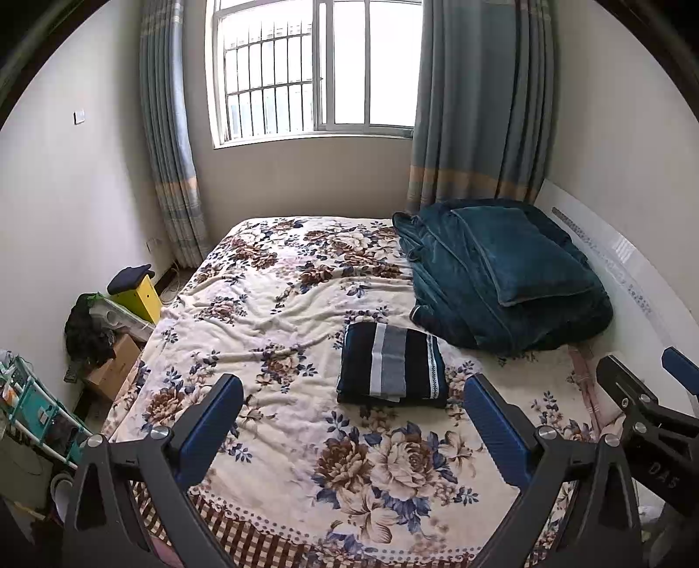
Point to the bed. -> (262, 284)
